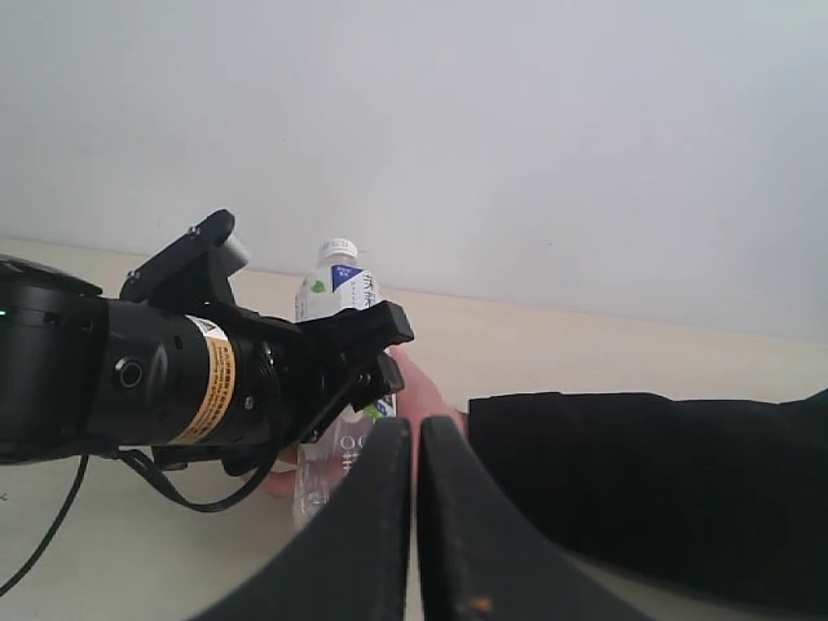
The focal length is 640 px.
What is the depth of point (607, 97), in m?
0.614
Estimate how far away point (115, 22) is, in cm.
63.8
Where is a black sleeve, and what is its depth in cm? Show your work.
Location: (696, 494)
Opposite edges: (648, 395), (648, 573)
Apparent size = 573 − 395 = 178 px
Physical size ≈ 10.2 cm
Depth = focal length × physical size ÷ apparent size = 640 × 10.2 ÷ 178 = 36.7 cm
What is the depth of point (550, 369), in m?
0.634
